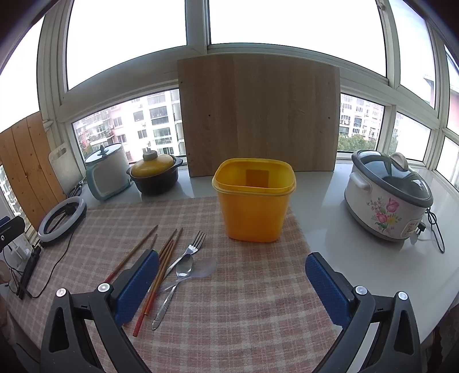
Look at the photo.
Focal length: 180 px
Question: I need the width of the yellow container. Report lengths in cm. A rough figure will do.
Answer: 12

Question: Need the yellow container's length. Report lengths in cm. A rough figure will do.
Answer: 17

Question: Depth reading at the fork? Report lengths in cm. A rough figure will do.
Answer: 36

